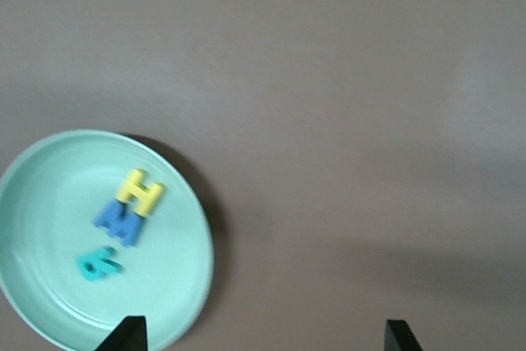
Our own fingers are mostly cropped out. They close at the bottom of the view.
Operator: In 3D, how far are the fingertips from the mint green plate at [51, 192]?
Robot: ~28.8 cm.
